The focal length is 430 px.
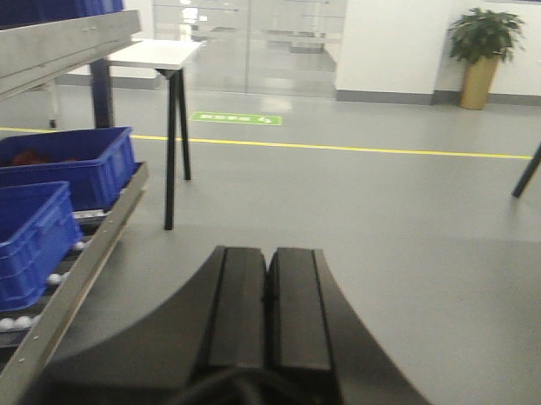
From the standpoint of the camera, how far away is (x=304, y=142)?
3.135 m

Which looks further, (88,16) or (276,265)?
(88,16)

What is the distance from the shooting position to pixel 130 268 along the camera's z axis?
64.38 inches

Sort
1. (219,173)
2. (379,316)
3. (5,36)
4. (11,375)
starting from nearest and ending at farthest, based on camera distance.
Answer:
(5,36), (11,375), (379,316), (219,173)

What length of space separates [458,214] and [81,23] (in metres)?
1.925

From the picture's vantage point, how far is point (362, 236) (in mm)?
1955

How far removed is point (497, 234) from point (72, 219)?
6.024 feet

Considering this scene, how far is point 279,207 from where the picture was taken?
2166 millimetres

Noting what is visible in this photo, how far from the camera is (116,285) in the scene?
154.4cm

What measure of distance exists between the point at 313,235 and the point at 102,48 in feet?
3.812

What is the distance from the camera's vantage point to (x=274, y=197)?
2269mm

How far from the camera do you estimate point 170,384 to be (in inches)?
2.62

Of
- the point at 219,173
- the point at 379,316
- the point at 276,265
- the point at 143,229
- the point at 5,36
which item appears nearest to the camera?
the point at 276,265

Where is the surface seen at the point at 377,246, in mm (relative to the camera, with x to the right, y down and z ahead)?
(467, 190, 1893)

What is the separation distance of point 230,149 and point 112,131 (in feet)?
4.556

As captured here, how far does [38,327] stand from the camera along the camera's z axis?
0.886 m

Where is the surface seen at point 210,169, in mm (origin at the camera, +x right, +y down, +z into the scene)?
(-363, -202, 2568)

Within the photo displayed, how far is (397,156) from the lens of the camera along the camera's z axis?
9.830 feet

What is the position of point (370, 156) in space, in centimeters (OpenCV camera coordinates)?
(68.6, -31.3, 294.3)

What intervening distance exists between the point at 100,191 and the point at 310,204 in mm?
1158

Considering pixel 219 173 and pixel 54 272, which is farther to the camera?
pixel 219 173

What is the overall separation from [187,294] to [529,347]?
5.288ft

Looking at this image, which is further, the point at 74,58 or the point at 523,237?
the point at 523,237
